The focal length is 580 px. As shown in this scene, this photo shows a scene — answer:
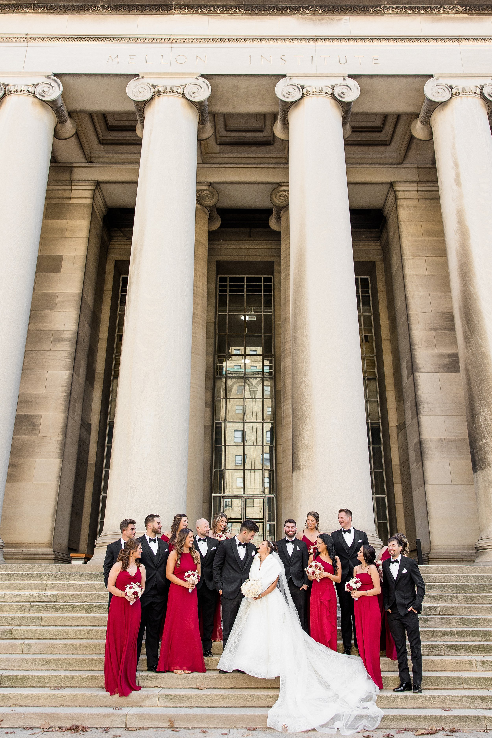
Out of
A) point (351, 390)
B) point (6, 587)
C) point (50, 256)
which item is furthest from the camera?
point (50, 256)

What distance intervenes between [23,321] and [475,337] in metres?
15.0

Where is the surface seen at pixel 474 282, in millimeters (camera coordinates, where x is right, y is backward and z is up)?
(7638, -19391, 2869)

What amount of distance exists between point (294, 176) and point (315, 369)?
7.52 meters

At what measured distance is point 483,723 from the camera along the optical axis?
30.0 ft

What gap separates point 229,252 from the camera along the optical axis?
3238 cm

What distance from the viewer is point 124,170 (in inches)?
1079

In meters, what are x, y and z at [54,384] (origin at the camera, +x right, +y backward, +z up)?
(-8.06, -24.48, -0.67)

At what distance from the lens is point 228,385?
3092 cm

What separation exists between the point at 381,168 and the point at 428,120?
14.7 ft

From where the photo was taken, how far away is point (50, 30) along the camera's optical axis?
22656 millimetres

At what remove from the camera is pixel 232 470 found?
29172mm

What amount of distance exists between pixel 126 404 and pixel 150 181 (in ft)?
25.9

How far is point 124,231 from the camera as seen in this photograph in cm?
3133

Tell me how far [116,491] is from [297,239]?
33.4 feet

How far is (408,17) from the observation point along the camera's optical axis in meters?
22.9

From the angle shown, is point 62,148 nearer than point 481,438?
No

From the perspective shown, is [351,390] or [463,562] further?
[463,562]

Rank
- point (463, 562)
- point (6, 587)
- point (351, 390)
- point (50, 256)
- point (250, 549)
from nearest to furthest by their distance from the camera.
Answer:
point (250, 549)
point (6, 587)
point (351, 390)
point (463, 562)
point (50, 256)

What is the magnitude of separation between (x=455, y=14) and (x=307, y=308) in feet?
46.0

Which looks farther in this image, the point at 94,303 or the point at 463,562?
the point at 94,303

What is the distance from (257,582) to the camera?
1055cm

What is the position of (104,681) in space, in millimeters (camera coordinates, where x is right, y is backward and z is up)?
(-2405, -9914, -5327)
